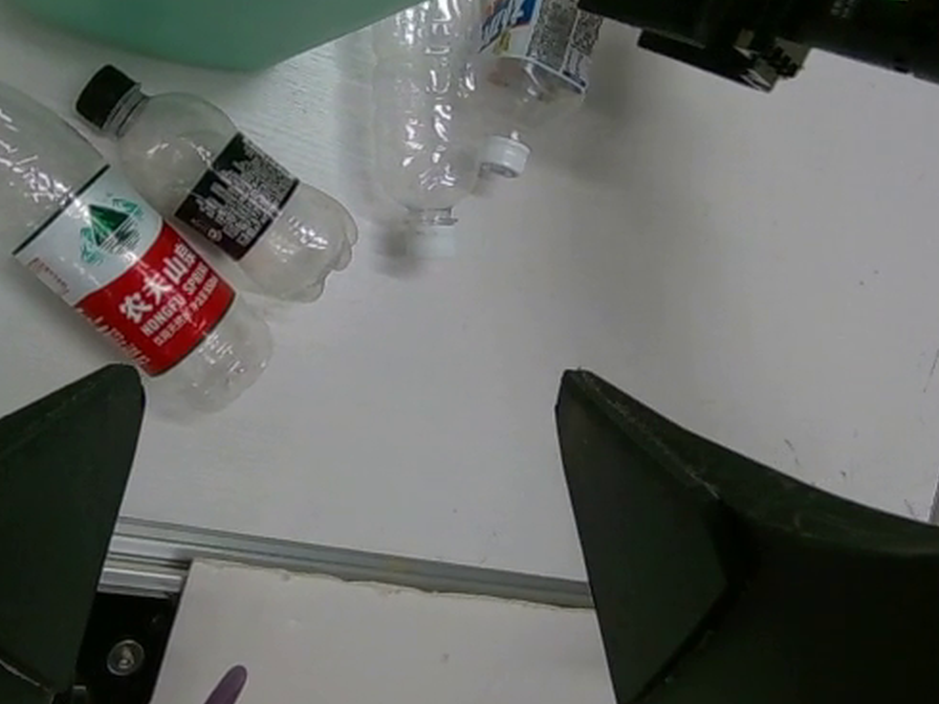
Operator: To move the plain bottle at pixel (427,140) onto the spot of the labelled bottle at pixel (48,198) by the shortest path, which way does it go in the image, left or right?
Robot: Left
Operator: Tallying items from right to left across the image, does the labelled bottle at pixel (48,198) get tallied before the plain bottle at pixel (427,140)?
Robot: No
